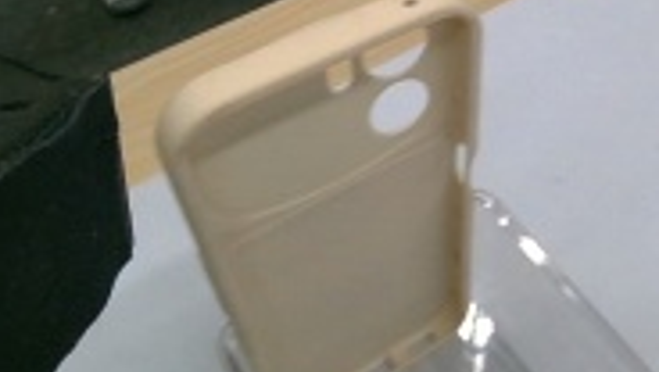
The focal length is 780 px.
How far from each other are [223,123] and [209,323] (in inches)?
6.49

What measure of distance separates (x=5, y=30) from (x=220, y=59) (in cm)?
110.3

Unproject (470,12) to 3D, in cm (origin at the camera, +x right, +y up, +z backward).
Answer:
(3.3, 4.1, -17.8)

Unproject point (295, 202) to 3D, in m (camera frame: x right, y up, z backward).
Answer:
(-0.008, -0.004, -0.210)

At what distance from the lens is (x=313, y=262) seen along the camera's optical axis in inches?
9.24

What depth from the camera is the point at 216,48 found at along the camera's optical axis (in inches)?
17.54

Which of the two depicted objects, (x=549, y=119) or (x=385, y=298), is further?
(x=549, y=119)

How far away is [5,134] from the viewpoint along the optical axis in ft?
0.26

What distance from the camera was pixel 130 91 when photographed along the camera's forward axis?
1.408 feet

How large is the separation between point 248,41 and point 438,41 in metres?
0.27

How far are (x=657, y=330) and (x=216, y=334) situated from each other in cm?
17.3

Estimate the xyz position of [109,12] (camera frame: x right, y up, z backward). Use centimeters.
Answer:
(-37.9, 30.7, -141.0)

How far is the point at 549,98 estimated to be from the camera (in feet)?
1.23

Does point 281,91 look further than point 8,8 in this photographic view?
No

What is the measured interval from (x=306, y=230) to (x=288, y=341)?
0.05 m

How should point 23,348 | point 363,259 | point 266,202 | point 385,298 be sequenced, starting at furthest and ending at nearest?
point 385,298 > point 363,259 > point 266,202 > point 23,348

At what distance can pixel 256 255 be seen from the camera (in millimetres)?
218

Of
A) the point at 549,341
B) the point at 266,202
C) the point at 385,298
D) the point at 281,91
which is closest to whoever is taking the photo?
the point at 281,91

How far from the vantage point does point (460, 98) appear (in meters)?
0.21

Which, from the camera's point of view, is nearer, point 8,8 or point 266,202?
point 266,202

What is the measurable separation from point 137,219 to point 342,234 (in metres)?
0.15

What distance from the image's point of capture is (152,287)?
0.34 metres

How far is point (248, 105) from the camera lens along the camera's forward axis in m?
0.18
